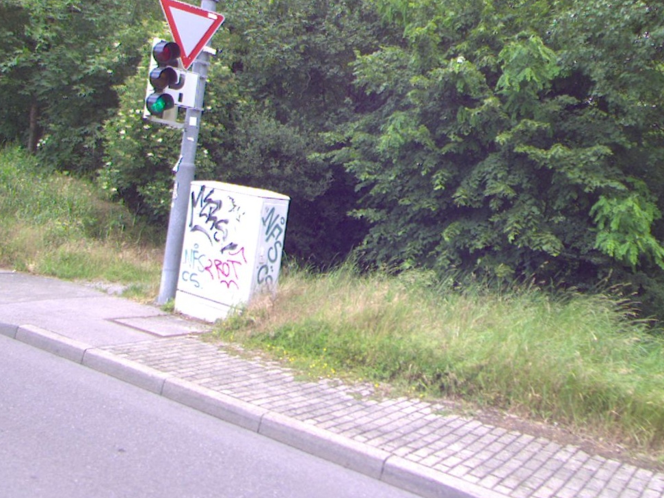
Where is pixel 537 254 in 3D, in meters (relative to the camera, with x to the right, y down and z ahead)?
(2.97, 0.09, 9.54)

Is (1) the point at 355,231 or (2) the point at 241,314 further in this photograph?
(1) the point at 355,231

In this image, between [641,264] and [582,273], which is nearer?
[641,264]

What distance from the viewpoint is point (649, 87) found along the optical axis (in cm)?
841

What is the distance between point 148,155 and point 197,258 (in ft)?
16.5

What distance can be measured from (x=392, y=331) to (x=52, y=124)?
11.3 m

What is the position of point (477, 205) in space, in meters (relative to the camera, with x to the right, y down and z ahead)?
(2.60, -0.75, 11.82)

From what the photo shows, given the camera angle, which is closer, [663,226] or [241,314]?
[241,314]

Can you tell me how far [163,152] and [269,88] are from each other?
2.61 metres

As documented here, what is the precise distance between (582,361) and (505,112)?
565 cm

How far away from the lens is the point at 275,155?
13672 millimetres

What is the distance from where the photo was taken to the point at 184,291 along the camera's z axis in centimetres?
796

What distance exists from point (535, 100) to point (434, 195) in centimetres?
214

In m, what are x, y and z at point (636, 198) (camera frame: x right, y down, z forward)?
(4.20, -0.66, 9.01)

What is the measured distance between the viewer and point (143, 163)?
1225cm

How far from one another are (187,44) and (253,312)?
3203 mm

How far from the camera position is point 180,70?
8.04 metres

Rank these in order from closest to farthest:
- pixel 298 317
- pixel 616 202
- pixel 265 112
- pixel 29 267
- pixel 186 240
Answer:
1. pixel 298 317
2. pixel 186 240
3. pixel 616 202
4. pixel 29 267
5. pixel 265 112

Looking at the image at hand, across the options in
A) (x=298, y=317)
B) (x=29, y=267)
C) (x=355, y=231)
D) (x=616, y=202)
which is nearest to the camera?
(x=298, y=317)

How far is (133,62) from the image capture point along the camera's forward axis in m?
14.1

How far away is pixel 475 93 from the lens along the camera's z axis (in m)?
9.88

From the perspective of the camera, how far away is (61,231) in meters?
11.2

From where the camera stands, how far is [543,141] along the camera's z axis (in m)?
9.48
